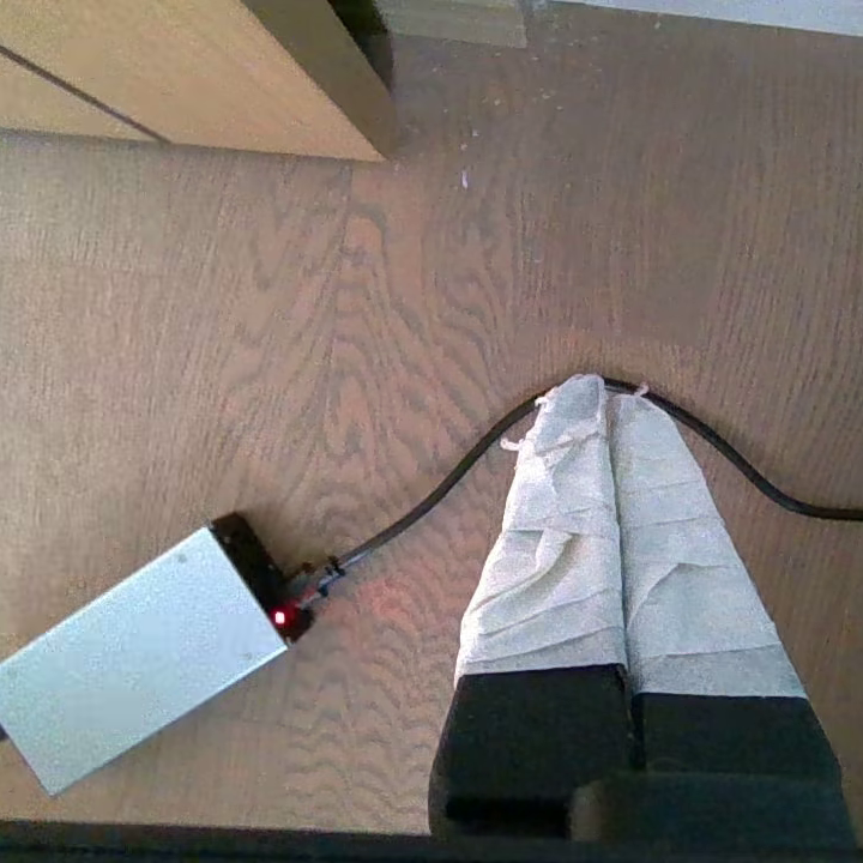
At what distance from the camera does the small silver box appear (centimetres)?

53.9 cm

would the small silver box be more than 24 cm across
(yes/no)

no

